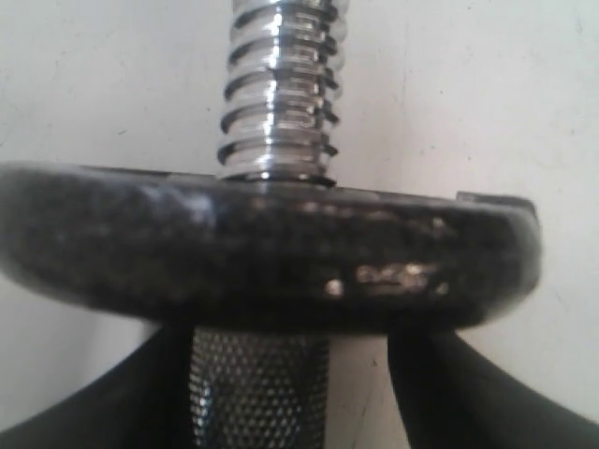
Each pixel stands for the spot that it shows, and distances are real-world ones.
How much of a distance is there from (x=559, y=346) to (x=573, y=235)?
36 mm

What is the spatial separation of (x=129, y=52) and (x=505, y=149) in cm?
12.4

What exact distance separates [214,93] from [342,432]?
0.341 feet

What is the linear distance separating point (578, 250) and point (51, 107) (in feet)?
0.55

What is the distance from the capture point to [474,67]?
0.16 m

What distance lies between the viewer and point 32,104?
0.433ft

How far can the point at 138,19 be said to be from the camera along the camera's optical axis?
0.456 feet

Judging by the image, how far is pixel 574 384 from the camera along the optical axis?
0.478ft

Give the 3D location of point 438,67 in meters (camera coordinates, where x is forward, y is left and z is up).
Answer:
(0.158, -0.048, 0.046)

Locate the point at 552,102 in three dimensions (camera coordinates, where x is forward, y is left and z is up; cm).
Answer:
(16.1, -8.8, 3.5)

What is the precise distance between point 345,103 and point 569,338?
0.10 m

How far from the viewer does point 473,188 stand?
0.15 metres

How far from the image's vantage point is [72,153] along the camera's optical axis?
131 millimetres

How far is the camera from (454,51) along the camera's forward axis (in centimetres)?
15.9

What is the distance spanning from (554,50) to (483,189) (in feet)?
0.20

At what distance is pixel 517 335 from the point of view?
14.4 centimetres

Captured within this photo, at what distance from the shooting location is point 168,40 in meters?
0.14

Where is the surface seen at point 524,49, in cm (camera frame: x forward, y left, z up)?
(16.3, -8.0, 5.4)
